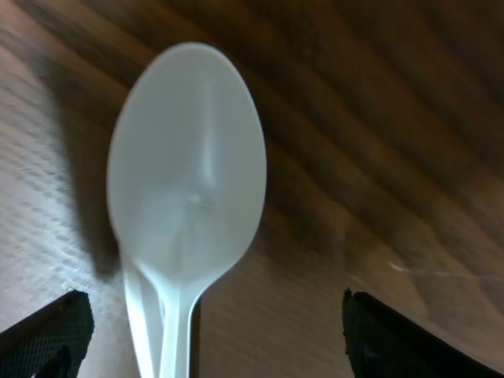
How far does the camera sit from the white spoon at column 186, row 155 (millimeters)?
Approx. 83mm
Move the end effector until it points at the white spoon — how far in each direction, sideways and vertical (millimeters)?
6mm to the left, 43mm up
